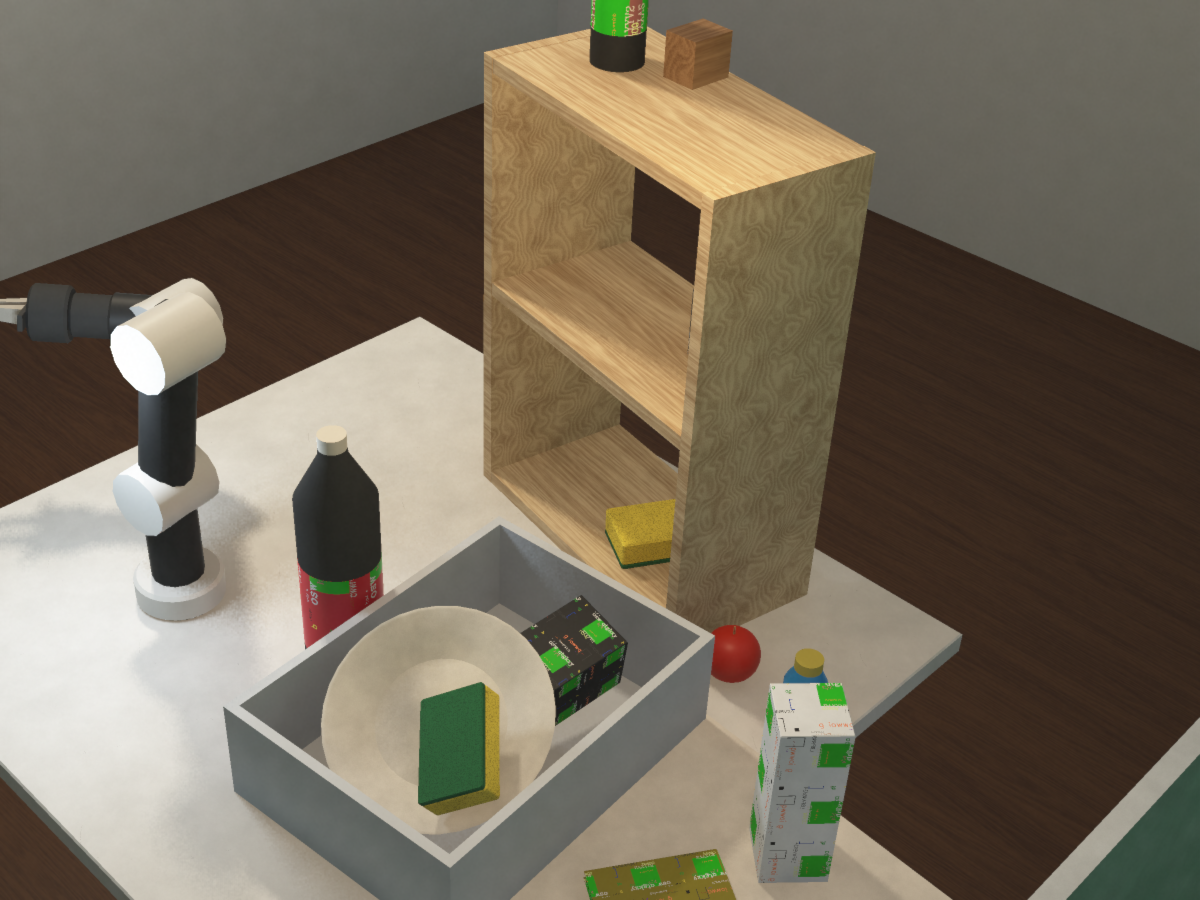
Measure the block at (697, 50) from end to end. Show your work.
Physical size ≈ 7.4 cm
Endpoints: (695, 88), (700, 19)
Size in the image = sqrt((700 - 695)^2 + (88 - 19)^2) = 69 px
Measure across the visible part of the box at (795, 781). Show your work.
Physical size ≈ 8.5 cm
Endpoints: (757, 776), (844, 789)
Size in the image = sqrt((844 - 757)^2 + (789 - 776)^2) = 88 px
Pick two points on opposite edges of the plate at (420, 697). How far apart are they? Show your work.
Physical size ≈ 22.7 cm
Endpoints: (351, 649), (534, 778)
Size in the image = sqrt((534 - 351)^2 + (778 - 649)^2) = 224 px
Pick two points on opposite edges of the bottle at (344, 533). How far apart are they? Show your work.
Physical size ≈ 8.5 cm
Endpoints: (296, 538), (380, 531)
Size in the image = sqrt((380 - 296)^2 + (538 - 531)^2) = 84 px
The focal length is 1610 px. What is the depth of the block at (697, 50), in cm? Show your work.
Distance = focal length * physical size / size in the image = 1610 * 7.4 / 69 = 172.7 cm
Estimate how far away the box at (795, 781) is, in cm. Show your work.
Distance = focal length * physical size / size in the image = 1610 * 8.5 / 88 = 155.5 cm
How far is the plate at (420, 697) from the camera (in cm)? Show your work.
Distance = focal length * physical size / size in the image = 1610 * 22.7 / 224 = 163.2 cm
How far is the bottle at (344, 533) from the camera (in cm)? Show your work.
Distance = focal length * physical size / size in the image = 1610 * 8.5 / 84 = 162.9 cm
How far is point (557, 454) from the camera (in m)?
2.094
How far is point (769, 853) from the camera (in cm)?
153.7
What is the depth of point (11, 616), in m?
1.825
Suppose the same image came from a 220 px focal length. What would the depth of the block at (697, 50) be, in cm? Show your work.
Distance = focal length * physical size / size in the image = 220 * 7.4 / 69 = 23.6 cm
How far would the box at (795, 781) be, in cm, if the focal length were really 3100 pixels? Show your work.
Distance = focal length * physical size / size in the image = 3100 * 8.5 / 88 = 299.4 cm
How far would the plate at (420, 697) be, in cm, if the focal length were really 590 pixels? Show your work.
Distance = focal length * physical size / size in the image = 590 * 22.7 / 224 = 59.8 cm
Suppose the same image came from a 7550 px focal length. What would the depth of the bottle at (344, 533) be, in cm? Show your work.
Distance = focal length * physical size / size in the image = 7550 * 8.5 / 84 = 764.0 cm
